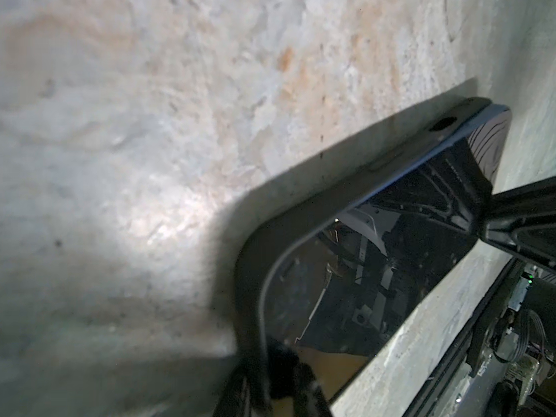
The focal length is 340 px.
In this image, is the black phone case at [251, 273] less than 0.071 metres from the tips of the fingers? yes
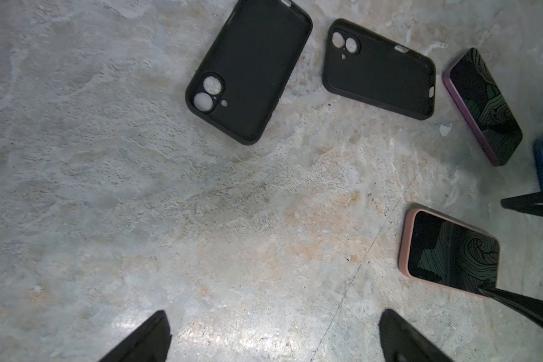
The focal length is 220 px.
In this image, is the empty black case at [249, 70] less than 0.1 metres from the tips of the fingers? no
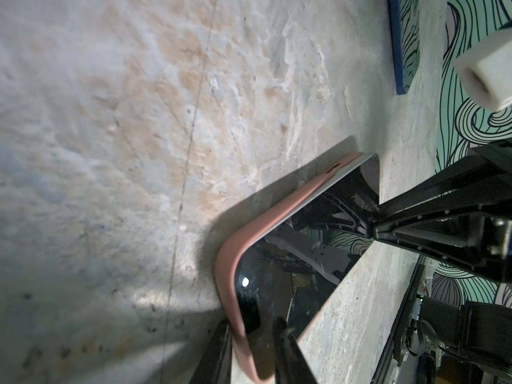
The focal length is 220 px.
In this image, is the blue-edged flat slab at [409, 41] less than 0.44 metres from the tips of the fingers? yes
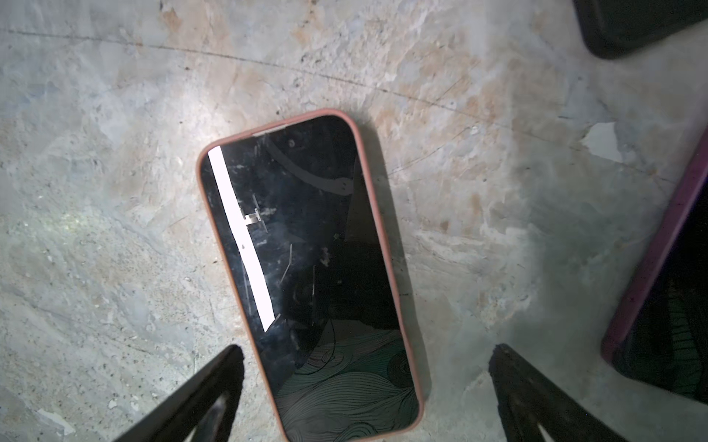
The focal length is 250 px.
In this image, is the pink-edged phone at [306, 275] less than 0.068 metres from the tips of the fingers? yes
